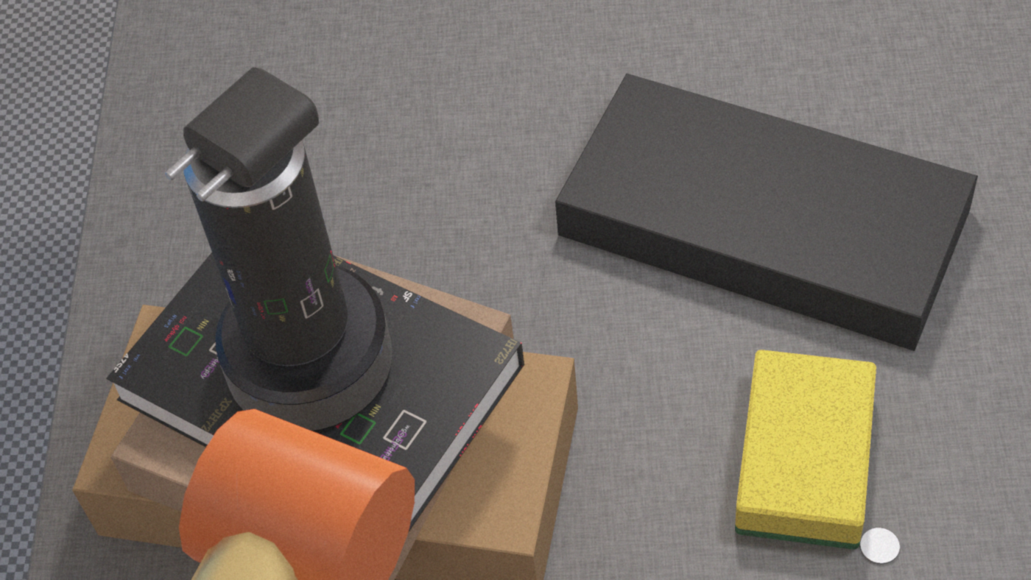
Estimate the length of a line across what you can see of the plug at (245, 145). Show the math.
Physical size ≈ 3.9 cm
Edge pixels: (208, 105), (268, 170)
Size in the image = sqrt((268 - 208)^2 + (170 - 105)^2) = 88 px
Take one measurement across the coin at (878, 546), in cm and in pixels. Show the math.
Physical size ≈ 2.1 cm
Edge pixels: (860, 546), (899, 546)
Size in the image = 899 - 860 = 39 px
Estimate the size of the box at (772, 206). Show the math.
Physical size ≈ 22.7 cm
Edge pixels: (585, 146), (948, 264)
Size in the image = sqrt((948 - 585)^2 + (264 - 146)^2) = 382 px
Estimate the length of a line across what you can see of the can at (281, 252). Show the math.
Physical size ≈ 5.1 cm
Edge pixels: (218, 269), (328, 240)
Size in the image = sqrt((328 - 218)^2 + (269 - 240)^2) = 114 px
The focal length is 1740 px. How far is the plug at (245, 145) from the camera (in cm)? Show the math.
Depth = focal length * physical size / size in the image = 1740 * 3.9 / 88 = 77.1 cm
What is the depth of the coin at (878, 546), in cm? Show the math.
Depth = focal length * physical size / size in the image = 1740 * 2.1 / 39 = 93.7 cm
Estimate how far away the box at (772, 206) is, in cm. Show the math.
Depth = focal length * physical size / size in the image = 1740 * 22.7 / 382 = 103.4 cm
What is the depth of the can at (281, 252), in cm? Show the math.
Depth = focal length * physical size / size in the image = 1740 * 5.1 / 114 = 77.8 cm
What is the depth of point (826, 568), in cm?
92.6
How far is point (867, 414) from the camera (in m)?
0.944
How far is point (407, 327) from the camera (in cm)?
89.6
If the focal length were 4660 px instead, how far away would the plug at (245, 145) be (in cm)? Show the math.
Depth = focal length * physical size / size in the image = 4660 * 3.9 / 88 = 206.5 cm
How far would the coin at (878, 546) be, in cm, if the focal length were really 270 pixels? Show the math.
Depth = focal length * physical size / size in the image = 270 * 2.1 / 39 = 14.5 cm
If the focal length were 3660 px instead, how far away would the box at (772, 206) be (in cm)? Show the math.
Depth = focal length * physical size / size in the image = 3660 * 22.7 / 382 = 217.5 cm
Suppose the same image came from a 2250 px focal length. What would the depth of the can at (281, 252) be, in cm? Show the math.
Depth = focal length * physical size / size in the image = 2250 * 5.1 / 114 = 100.7 cm
